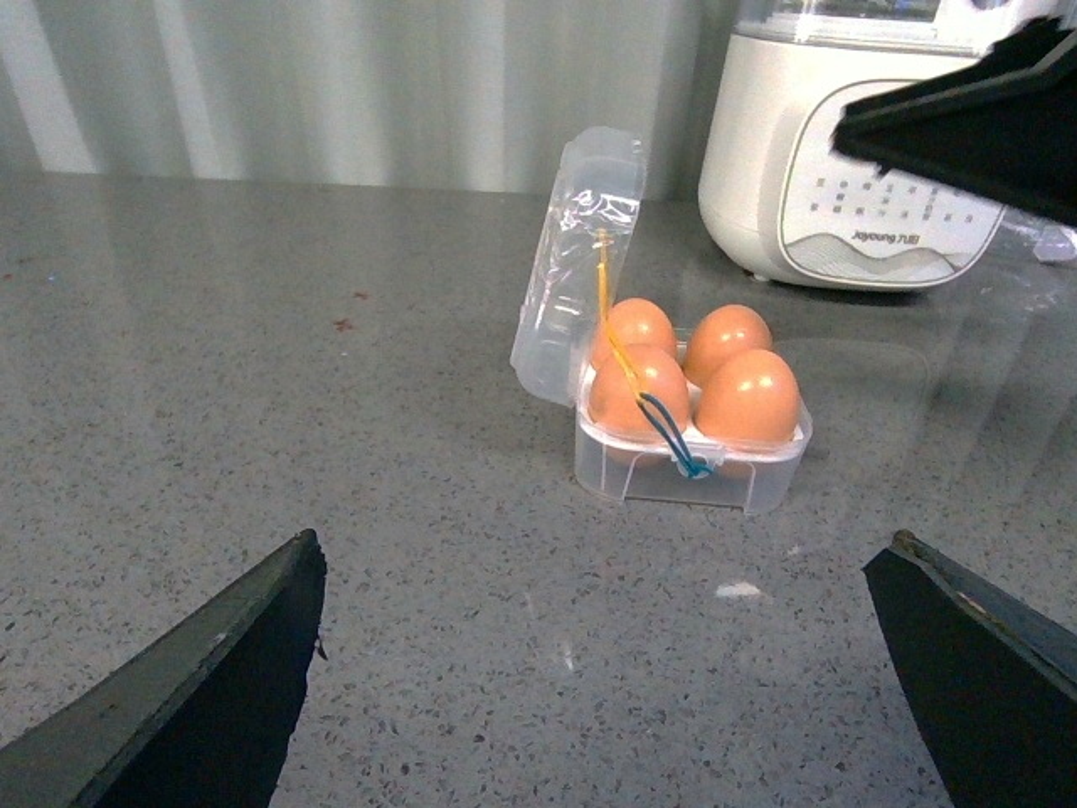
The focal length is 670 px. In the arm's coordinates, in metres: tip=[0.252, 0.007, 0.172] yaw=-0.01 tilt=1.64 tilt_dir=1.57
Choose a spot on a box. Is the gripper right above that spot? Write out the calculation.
Box: at (689, 482)
Spot straight below the gripper: below the picture
Error right in the picture ≈ 0.055 m
Error up in the picture ≈ 0.154 m
Picture right, in the arm's axes = (cos(yaw), sin(yaw)) = (cos(-0.01), sin(-0.01)) = (1.000, -0.010)
Picture up, in the arm's axes = (-sin(yaw), cos(yaw)) = (0.010, 1.000)
Move = error right · picture right + error up · picture up = 0.055 · (1.000, -0.010) + 0.154 · (0.010, 1.000) = (0.057, 0.153) m
Target = tip + move = (0.252, 0.007) + (0.057, 0.153) = (0.309, 0.160) m
Distance to move = √(0.057² + 0.153²) = 0.163 m
Lined up (within 0.02 m)? 0.163 ≥ 0.02, so no
